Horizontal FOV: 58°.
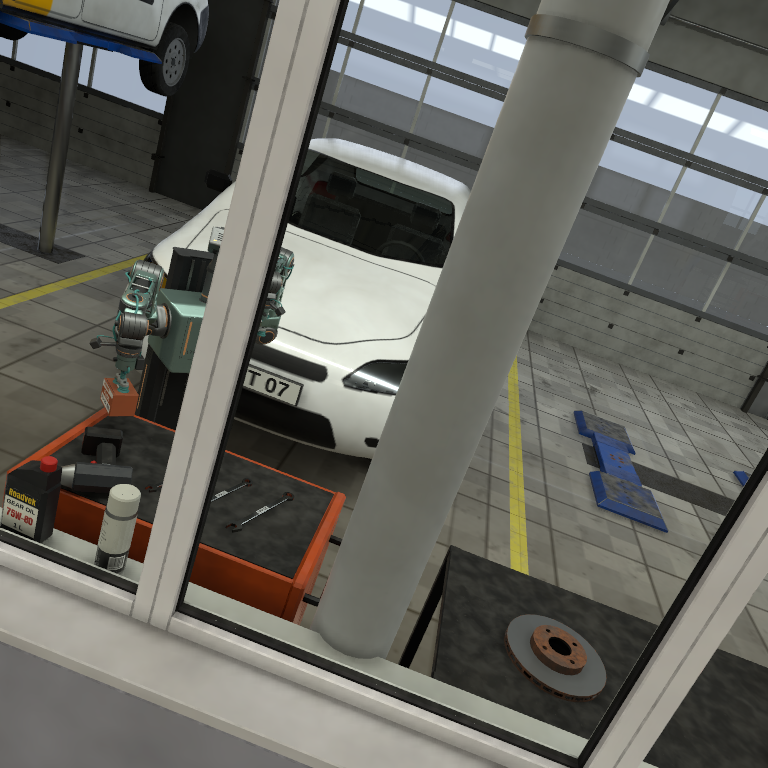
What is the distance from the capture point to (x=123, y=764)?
1338 mm

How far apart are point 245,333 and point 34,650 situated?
724 mm

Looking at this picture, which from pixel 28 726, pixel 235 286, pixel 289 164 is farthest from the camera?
pixel 28 726

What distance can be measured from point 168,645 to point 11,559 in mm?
369

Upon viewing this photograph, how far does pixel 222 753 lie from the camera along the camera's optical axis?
4.213 feet

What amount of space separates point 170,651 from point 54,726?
260mm

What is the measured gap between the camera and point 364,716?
1364 millimetres

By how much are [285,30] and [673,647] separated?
1.19 metres

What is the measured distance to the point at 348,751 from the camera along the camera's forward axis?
4.201ft

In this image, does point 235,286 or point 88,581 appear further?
point 88,581

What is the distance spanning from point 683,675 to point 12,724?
50.37 inches

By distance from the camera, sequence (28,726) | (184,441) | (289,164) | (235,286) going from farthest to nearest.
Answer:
(28,726) > (184,441) > (235,286) > (289,164)

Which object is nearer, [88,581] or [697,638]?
[697,638]

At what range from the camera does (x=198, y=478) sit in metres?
1.26

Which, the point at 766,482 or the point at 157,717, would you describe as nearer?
the point at 766,482

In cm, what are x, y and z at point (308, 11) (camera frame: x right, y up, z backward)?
(-10.7, 52.8, -97.6)

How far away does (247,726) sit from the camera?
1.26m

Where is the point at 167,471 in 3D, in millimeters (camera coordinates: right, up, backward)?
(-399, -161, -1268)

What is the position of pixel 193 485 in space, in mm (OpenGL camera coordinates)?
(-351, -187, -1268)

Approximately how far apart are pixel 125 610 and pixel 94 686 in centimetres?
15.4

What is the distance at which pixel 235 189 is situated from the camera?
1.08 m

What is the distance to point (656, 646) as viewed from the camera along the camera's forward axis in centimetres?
124.1

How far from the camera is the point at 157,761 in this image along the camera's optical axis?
4.329 feet
